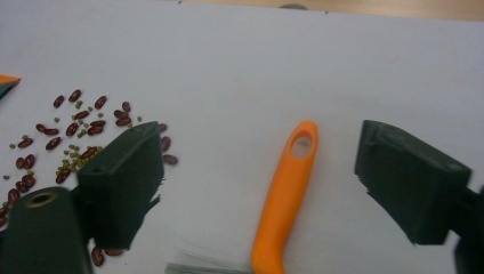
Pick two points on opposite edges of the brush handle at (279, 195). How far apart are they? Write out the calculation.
Real size ≈ 2.3 cm
Edge pixels: (268, 193), (300, 201)
Apparent size = sqrt((300 - 268)^2 + (201 - 193)^2) = 33 px
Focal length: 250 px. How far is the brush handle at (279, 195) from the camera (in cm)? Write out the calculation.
Distance from the camera = focal length * real size / apparent size = 250 * 2.3 / 33 = 17.4 cm
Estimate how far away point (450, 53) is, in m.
0.22
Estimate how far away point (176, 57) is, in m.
0.29
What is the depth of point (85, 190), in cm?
6.4
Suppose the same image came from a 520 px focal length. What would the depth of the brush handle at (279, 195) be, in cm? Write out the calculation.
Distance from the camera = focal length * real size / apparent size = 520 * 2.3 / 33 = 36.2 cm
